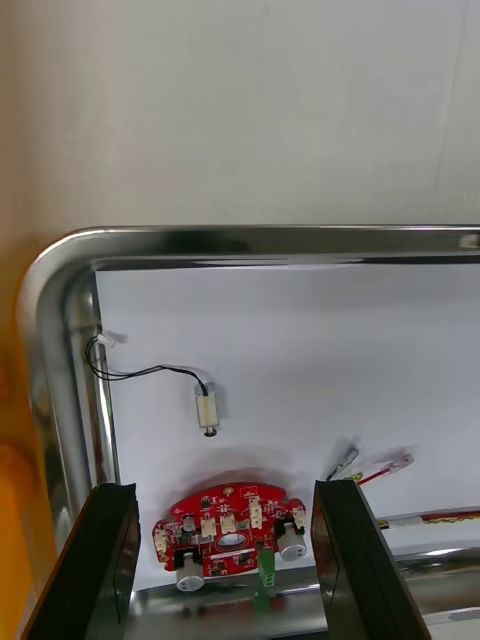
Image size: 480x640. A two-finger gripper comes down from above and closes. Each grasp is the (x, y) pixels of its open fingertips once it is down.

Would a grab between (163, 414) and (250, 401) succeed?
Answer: Yes

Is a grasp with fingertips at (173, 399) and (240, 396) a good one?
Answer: Yes

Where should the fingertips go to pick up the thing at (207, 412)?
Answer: [[177, 407], [236, 401]]

